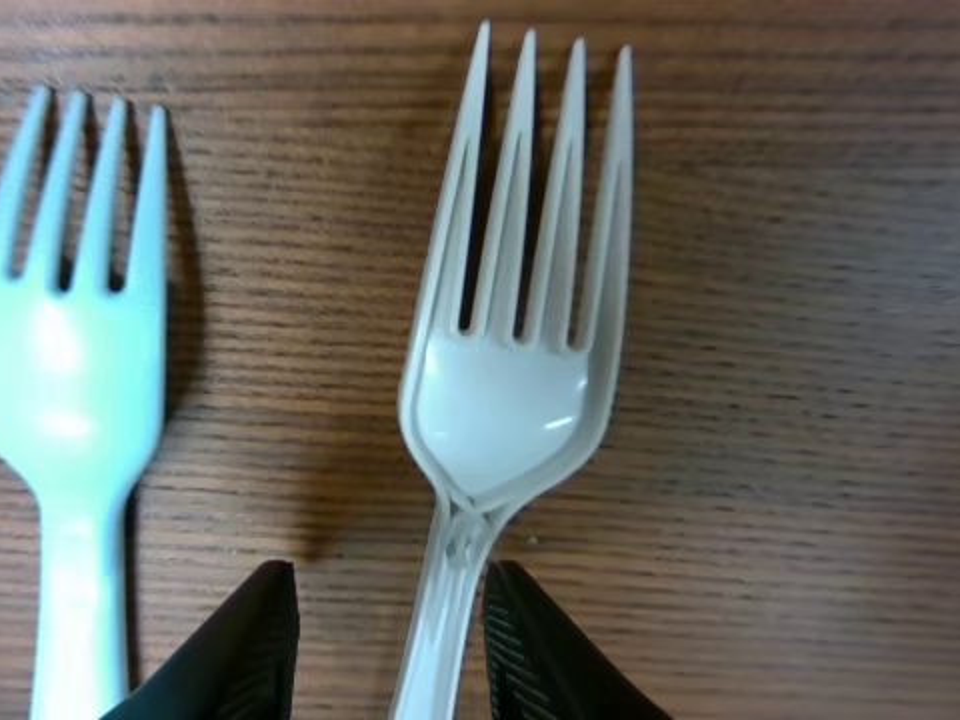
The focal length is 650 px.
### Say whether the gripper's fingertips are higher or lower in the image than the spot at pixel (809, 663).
In the image, the gripper's fingertips appear higher than the spot at pixel (809, 663).

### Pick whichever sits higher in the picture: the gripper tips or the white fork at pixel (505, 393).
The white fork at pixel (505, 393) is higher in the picture.

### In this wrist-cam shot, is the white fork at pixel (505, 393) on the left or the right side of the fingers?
Right, no doubt.

